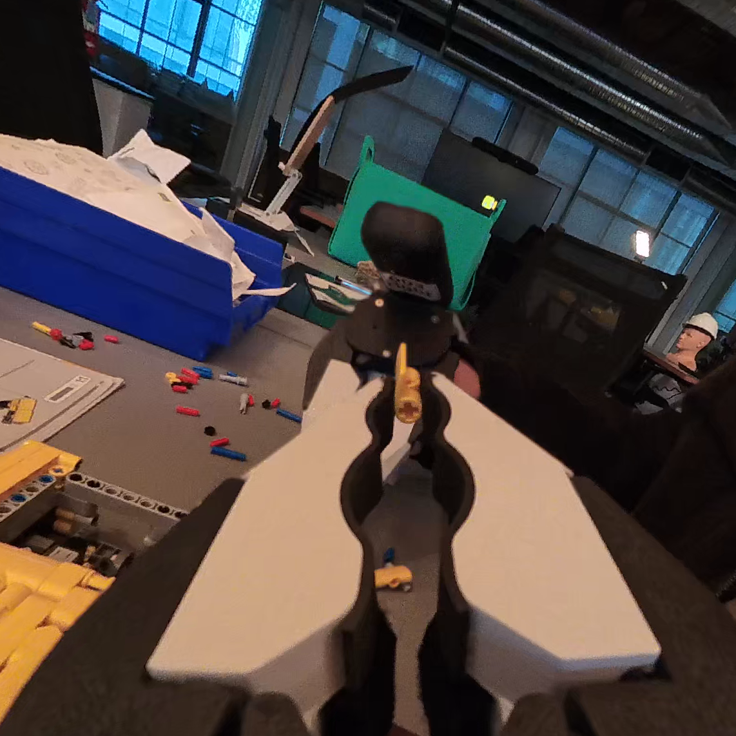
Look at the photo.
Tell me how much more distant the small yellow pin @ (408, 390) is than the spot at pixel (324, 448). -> 35 mm.
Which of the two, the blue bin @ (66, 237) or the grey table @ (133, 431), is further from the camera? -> That's the blue bin.
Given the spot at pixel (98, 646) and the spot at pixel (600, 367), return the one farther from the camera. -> The spot at pixel (600, 367), it's more distant.
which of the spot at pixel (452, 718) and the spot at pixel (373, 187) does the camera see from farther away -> That would be the spot at pixel (373, 187).
